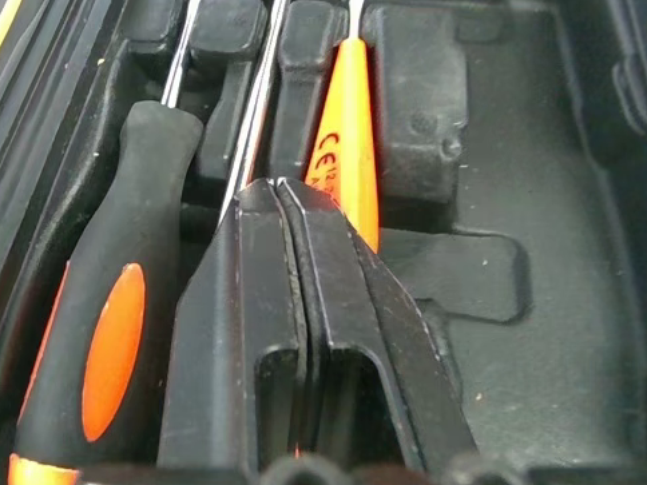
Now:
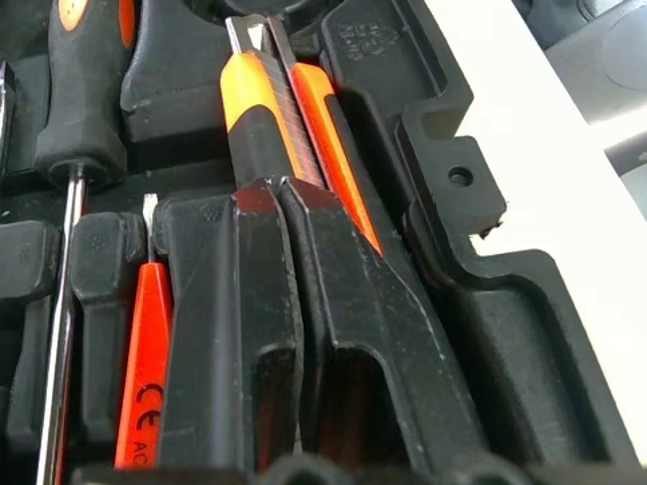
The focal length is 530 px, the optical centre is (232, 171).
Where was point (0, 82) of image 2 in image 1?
out of view
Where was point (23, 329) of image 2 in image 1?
[222, 83]
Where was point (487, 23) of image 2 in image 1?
out of view
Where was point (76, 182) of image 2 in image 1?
out of view
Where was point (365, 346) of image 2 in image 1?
on the gripper
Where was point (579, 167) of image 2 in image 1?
out of view
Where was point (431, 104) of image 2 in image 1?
out of view
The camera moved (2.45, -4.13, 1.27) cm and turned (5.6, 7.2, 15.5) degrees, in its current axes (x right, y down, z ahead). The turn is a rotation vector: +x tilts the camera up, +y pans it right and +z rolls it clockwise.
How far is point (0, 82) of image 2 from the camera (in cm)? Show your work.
Same point in image 1: out of view, so can't triangulate
Depth by eye ≈ 15.8 cm
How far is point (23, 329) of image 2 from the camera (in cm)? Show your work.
Same point in image 1: (222, 83)
Lens distortion: small
Corrected for the turn = (222, 83) rotated by (-5.6, -7.2, -15.5) degrees = (140, 149)
Parallax in y = 149 − 329 = -180 px
Pixels from centre = 149 − 171 = -22 px
Depth = (focal length × move down − pixels from centre × move ahead) / parallax = (530 × (-4.13) − (-22) × 1.27) / (-180) = (-2188.9 − (-27.94)) / (-180) = -2160.96 / (-180) = 12.0 cm
